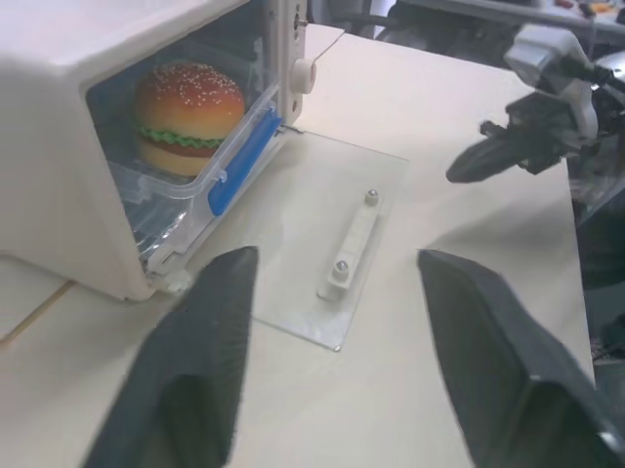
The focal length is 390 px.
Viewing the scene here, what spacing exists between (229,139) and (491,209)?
10.21 inches

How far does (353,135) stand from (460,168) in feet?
0.508

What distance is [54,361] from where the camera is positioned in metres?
0.250

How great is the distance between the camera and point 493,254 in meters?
0.338

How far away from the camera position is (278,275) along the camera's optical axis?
30.8cm

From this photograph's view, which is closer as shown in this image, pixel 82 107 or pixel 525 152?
pixel 82 107

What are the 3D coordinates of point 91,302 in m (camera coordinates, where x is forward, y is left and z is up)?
(0.279, 0.162, -0.049)

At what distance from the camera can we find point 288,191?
1.239 feet

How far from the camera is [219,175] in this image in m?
0.290

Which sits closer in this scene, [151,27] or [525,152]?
[151,27]

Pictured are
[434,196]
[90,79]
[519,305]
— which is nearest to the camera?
[519,305]

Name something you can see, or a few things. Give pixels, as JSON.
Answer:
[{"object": "food container", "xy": [196, 166]}]

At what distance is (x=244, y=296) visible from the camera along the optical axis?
0.292 feet

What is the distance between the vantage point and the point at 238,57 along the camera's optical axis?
13.89 inches

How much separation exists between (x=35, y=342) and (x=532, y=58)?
410mm

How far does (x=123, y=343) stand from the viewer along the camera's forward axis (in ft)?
0.850

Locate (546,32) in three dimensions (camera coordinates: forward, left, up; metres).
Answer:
(0.283, -0.175, 0.152)

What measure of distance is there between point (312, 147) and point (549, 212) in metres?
0.254
